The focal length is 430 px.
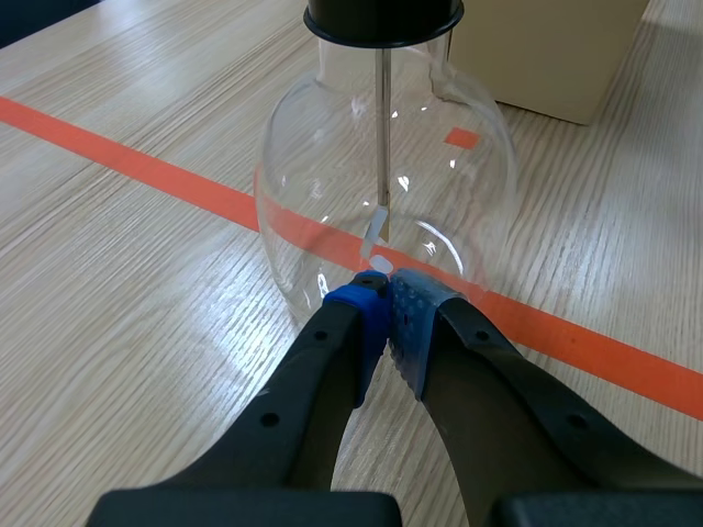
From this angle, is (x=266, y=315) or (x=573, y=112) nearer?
(x=266, y=315)

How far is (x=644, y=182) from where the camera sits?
23.4 cm

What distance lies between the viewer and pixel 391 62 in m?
0.10

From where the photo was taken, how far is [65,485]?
0.15m

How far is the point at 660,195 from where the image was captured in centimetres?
22.7

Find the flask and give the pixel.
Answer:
(386, 197)

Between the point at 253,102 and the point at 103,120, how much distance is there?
0.333 feet

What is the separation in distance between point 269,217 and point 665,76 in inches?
11.51

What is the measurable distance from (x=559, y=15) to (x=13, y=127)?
349mm

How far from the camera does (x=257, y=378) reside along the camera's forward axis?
6.80 inches

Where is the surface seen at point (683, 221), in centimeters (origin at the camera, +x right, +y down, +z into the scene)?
(16.6, -2.6, 21.6)

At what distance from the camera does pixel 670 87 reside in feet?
0.95

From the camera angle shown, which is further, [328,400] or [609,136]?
[609,136]

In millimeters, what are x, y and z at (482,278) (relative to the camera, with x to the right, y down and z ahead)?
(59, 3, 199)

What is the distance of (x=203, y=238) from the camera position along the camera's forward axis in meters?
0.22

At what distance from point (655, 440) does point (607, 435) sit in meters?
0.12

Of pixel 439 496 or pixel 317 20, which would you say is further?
pixel 439 496

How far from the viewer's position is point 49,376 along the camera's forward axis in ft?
0.58
